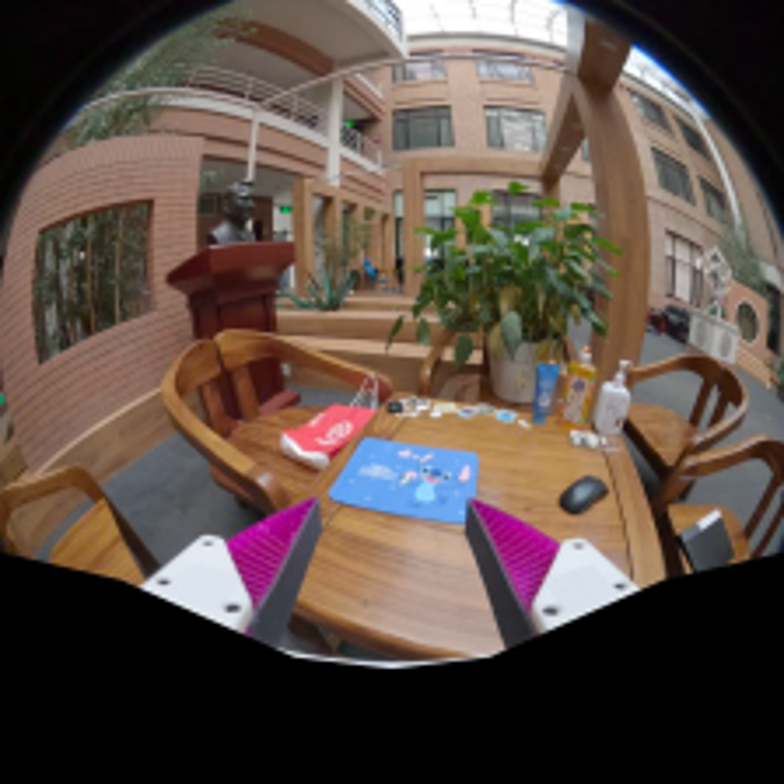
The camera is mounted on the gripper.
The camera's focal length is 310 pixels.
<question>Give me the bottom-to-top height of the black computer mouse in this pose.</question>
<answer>0.037m</answer>
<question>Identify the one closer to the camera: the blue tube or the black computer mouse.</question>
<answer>the black computer mouse</answer>
